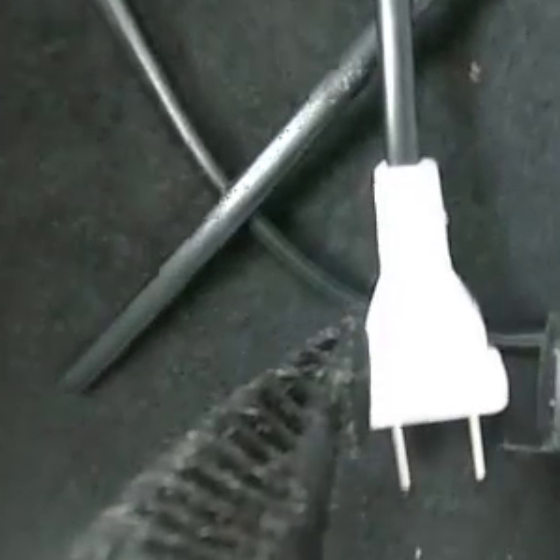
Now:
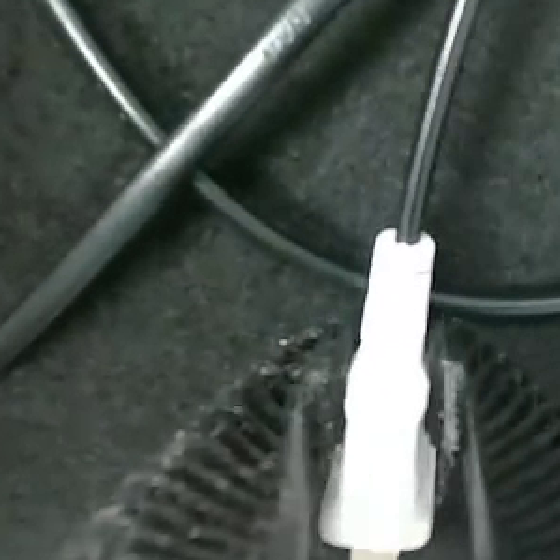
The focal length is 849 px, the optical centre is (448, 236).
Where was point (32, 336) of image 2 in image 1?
[116, 338]
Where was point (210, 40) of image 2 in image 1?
[273, 86]
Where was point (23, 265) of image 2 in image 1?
[112, 276]
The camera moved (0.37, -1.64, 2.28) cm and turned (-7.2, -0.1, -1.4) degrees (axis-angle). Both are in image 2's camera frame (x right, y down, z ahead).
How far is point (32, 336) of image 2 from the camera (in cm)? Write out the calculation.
Match in image 1: (116, 338)
Lens distortion: small
With the camera's turn undone = (116, 338) rotated by (7.2, 0.1, 1.4) degrees = (119, 223)
Disparity in y = 223 − 336 = -113 px
Pixels from centre = 223 − 236 = -13 px
Depth = (focal length × move down − pixels from centre × move ahead) / disparity = (849 × (-1.64) − (-13) × 2.28) / (-113) = (-1392.36 − (-29.64)) / (-113) = -1362.72 / (-113) = 12.1 cm
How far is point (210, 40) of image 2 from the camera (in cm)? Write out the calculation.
Match in image 1: (273, 86)
Lens distortion: small
With the camera's turn undone = (273, 86) rotated by (7.2, 0.1, 1.4) degrees = (274, -31)
Disparity in y = -31 − 40 = -71 px
Pixels from centre = -31 − 236 = -267 px
Depth = (focal length × move down − pixels from centre × move ahead) / disparity = (849 × (-1.64) − (-267) × 2.28) / (-71) = (-1392.36 − (-608.76)) / (-71) = -783.6 / (-71) = 11.0 cm
